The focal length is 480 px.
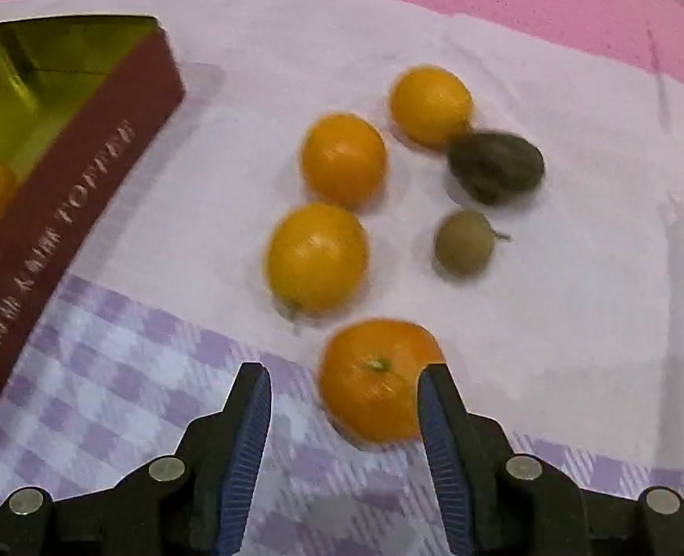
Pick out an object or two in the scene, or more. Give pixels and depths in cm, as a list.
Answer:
- cloth (620,318): 17.3 cm

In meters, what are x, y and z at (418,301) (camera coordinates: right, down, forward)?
(0.029, 0.009, 0.183)

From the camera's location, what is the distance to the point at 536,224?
197 mm

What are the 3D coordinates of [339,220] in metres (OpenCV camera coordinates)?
(-0.001, -0.020, 0.165)

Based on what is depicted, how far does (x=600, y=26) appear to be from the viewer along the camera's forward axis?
27.2 centimetres

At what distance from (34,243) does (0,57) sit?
20.7cm

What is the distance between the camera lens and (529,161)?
17.9 centimetres

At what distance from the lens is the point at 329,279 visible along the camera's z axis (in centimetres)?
16.0

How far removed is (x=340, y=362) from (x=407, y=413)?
2.5cm

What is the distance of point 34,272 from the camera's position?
0.579ft

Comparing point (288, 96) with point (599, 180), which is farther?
point (288, 96)

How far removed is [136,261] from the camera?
0.197 metres

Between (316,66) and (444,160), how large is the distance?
0.320 ft

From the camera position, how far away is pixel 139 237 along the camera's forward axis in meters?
0.203

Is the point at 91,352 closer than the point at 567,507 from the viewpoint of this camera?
No

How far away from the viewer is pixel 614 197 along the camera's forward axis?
201 mm

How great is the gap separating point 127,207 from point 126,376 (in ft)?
0.275

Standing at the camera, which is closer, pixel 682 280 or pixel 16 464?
pixel 16 464
